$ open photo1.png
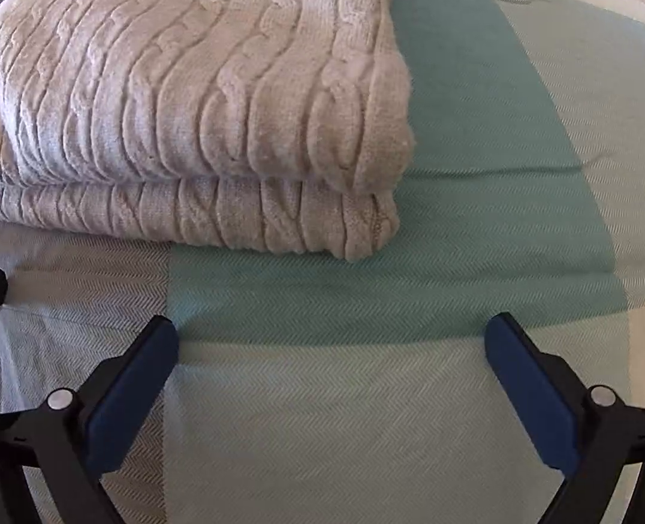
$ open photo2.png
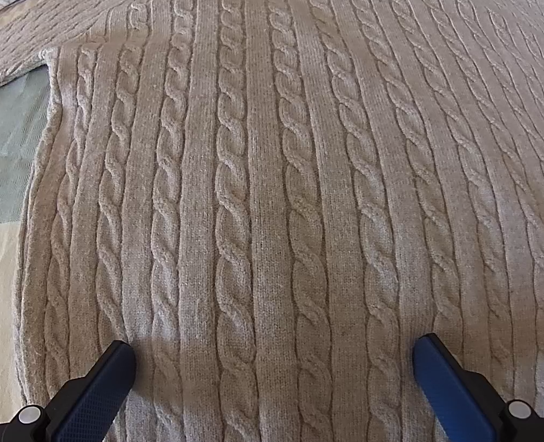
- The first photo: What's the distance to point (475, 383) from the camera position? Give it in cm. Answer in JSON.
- {"estimate_cm": 11.8}
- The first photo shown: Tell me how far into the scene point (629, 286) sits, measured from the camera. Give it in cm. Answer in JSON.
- {"estimate_cm": 12.7}
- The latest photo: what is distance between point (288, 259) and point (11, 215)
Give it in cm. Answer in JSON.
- {"estimate_cm": 14.3}
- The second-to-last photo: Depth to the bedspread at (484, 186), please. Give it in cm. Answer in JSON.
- {"estimate_cm": 13.7}
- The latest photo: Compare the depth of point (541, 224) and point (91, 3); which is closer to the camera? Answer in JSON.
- {"estimate": "point (541, 224)"}
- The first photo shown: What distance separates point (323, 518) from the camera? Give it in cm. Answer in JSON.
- {"estimate_cm": 10.6}
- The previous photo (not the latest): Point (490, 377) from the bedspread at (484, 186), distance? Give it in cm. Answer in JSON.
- {"estimate_cm": 7.5}
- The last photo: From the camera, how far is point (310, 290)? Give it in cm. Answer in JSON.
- {"estimate_cm": 11.1}
